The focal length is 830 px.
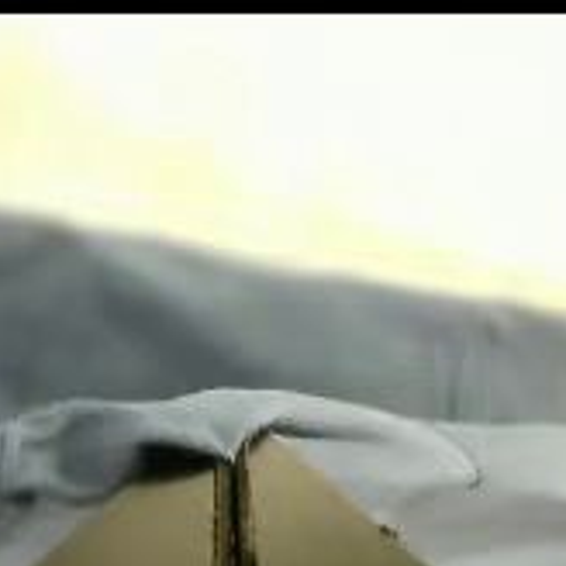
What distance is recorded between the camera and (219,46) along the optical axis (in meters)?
0.272

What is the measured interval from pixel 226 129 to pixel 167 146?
2.5 cm

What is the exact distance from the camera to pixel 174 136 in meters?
0.264

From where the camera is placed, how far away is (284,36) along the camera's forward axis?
0.956ft

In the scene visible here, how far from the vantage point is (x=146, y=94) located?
0.255 metres

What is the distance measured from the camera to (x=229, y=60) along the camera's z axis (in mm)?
276

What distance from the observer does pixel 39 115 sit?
231 millimetres

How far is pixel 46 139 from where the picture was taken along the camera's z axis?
23.4 cm

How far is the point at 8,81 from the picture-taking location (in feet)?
0.735

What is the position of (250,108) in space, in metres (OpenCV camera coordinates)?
(-0.011, -0.059, 0.284)

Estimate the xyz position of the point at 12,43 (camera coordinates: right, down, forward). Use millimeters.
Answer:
(-73, -65, 223)

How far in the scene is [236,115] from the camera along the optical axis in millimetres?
280

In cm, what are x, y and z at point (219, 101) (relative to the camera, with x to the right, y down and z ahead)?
(-2.1, -6.0, 27.5)
